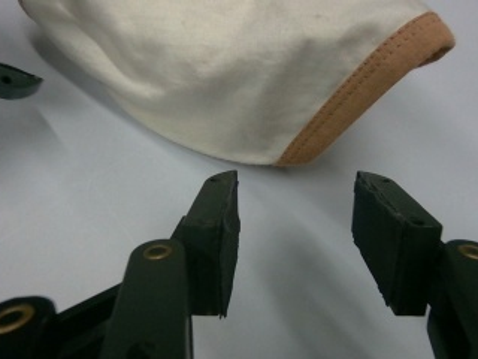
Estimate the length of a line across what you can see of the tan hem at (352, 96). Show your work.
Real size ≈ 6.4 cm
Edge pixels: (284, 151), (444, 24)
Size in pixels = √((444 - 284)² + (151 - 24)²) = 204 px
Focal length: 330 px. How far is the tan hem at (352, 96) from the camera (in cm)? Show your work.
Depth = focal length · real size / size in pixels = 330 · 6.4 / 204 = 10.4 cm
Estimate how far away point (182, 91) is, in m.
0.125
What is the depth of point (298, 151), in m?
0.124
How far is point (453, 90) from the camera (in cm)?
16.1
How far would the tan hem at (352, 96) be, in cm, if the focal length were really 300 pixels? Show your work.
Depth = focal length · real size / size in pixels = 300 · 6.4 / 204 = 9.4 cm
